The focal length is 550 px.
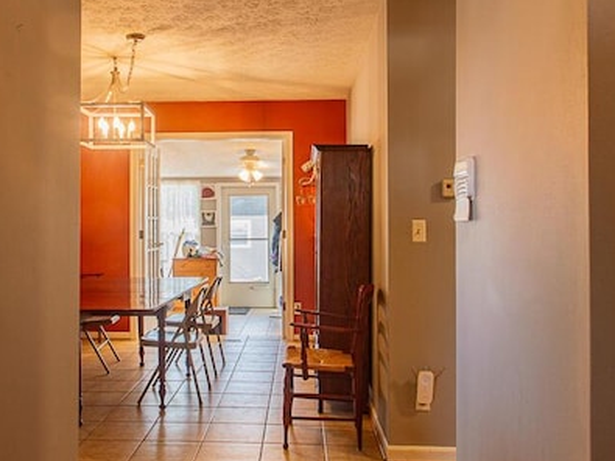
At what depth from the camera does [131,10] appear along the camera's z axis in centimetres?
301

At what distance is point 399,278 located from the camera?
293cm

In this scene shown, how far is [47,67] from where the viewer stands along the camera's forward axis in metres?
1.53

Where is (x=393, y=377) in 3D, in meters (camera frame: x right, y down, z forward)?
(0.44, 0.76, 2.94)

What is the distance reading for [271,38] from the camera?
355 centimetres

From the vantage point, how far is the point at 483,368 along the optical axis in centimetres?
155

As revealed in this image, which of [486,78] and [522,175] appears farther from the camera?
[486,78]

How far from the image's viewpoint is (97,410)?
11.7 feet

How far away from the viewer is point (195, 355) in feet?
16.6

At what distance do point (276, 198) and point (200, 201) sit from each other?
48.9 inches

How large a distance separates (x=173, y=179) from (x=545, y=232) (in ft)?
26.5

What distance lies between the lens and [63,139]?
5.46 ft

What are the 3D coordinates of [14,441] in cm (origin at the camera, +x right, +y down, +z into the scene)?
(-75, 54, 139)

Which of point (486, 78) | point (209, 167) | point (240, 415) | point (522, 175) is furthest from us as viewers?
point (209, 167)

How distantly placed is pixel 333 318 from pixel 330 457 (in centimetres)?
86

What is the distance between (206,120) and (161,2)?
240 centimetres

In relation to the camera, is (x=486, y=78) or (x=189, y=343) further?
(x=189, y=343)

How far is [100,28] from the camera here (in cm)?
331

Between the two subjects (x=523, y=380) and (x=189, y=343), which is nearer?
(x=523, y=380)

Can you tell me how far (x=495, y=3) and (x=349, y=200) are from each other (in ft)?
6.97

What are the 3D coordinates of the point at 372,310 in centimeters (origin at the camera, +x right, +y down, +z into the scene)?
(39, 48, 341)

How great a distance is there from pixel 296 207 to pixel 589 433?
175 inches

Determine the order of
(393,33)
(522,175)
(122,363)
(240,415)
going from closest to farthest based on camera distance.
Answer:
(522,175) → (393,33) → (240,415) → (122,363)
